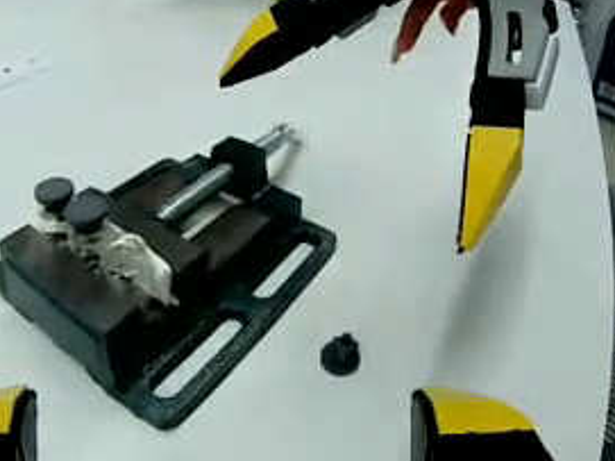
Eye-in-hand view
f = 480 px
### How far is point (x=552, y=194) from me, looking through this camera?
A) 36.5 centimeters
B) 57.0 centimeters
A)

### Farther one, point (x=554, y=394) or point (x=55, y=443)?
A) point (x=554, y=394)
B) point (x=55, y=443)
A)

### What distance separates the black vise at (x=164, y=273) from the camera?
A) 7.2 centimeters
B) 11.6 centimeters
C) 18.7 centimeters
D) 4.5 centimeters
C)

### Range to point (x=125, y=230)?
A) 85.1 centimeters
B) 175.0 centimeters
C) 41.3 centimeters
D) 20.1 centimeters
D)

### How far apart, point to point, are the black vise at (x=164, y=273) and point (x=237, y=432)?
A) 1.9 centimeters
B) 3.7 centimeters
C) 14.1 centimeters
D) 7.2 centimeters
D)

